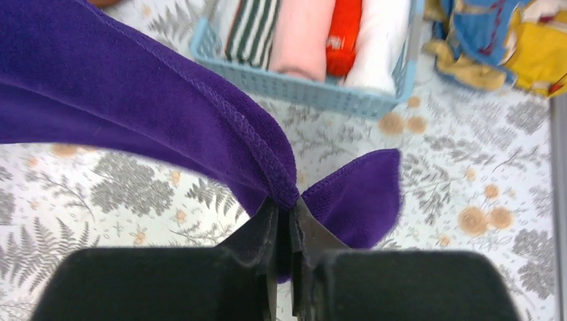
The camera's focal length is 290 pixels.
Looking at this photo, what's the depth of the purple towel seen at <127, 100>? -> About 14.4 centimeters.
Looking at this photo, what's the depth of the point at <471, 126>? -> About 44.6 centimeters.
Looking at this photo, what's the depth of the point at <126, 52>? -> About 14.4 centimeters.
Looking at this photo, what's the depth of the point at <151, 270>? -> About 3.3 centimeters.
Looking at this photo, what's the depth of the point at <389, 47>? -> About 39.2 centimeters.
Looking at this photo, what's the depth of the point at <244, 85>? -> About 43.2 centimeters.
